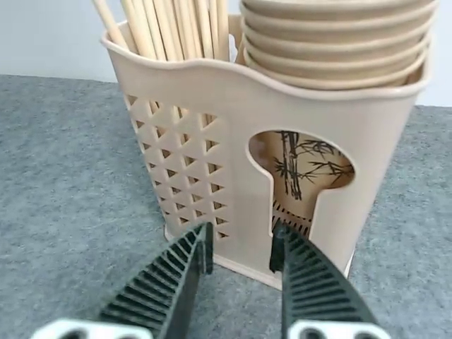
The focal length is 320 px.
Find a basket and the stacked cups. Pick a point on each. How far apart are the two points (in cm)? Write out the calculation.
Basket: at (212, 120), depth ≈ 15.5 cm
Stacked cups: at (335, 42), depth ≈ 10.4 cm
Gap across the image ≈ 4.7 cm
Depth gap = 15.5 - 10.4 = 5.1 cm
Straight-line distance = sqrt(gap across the image^2 + depth gap^2) = sqrt(4.7^2 + 5.1^2) = 6.9 cm
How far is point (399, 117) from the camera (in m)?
0.117
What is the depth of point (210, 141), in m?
0.166
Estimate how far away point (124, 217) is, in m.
0.276
